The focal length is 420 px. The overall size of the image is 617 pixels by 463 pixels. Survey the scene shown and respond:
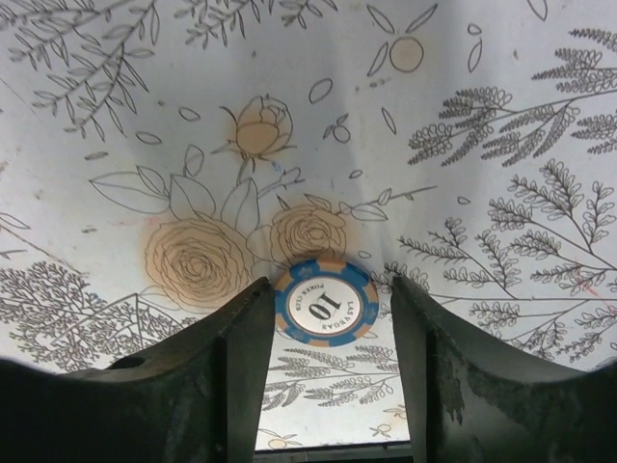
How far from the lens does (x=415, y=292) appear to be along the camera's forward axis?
0.407 feet

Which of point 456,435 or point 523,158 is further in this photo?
point 523,158

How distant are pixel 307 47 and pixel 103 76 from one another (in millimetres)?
59

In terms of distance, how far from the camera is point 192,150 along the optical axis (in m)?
0.132

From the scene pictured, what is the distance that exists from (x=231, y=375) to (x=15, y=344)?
0.138 meters

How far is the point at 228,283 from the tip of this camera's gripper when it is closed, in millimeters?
39

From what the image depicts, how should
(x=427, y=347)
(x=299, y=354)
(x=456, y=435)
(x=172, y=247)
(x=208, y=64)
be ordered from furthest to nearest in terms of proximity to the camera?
1. (x=299, y=354)
2. (x=172, y=247)
3. (x=208, y=64)
4. (x=427, y=347)
5. (x=456, y=435)

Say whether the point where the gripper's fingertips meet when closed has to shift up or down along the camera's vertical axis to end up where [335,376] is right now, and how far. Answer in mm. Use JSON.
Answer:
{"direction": "down", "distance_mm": 41}

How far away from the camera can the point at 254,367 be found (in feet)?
0.369

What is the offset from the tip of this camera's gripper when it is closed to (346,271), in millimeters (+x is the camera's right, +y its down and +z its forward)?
(4, -6, -3)

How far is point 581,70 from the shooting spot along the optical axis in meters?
0.111

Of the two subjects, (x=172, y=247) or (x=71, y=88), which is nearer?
(x=71, y=88)

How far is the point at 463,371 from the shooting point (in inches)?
2.62

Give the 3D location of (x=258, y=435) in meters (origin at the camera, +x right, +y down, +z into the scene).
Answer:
(-0.023, 0.097, 0.197)

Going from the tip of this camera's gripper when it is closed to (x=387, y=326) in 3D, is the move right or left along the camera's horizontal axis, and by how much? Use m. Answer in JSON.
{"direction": "right", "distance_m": 0.022}

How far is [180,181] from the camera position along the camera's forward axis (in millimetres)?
137

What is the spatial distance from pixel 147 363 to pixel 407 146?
9.1 centimetres

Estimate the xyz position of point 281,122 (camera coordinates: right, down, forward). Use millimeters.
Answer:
(-8, -33, 125)

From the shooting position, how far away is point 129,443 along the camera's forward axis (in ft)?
0.178

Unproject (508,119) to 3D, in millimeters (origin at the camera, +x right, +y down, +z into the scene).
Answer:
(59, -33, 119)

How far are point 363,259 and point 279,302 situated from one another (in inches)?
1.38

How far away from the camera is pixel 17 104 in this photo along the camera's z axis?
12.9 centimetres

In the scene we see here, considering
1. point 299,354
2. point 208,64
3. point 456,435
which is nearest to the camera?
point 456,435

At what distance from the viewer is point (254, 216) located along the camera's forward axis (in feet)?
0.462

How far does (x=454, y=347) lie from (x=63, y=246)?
13.8 cm

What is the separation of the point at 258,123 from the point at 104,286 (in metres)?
0.088
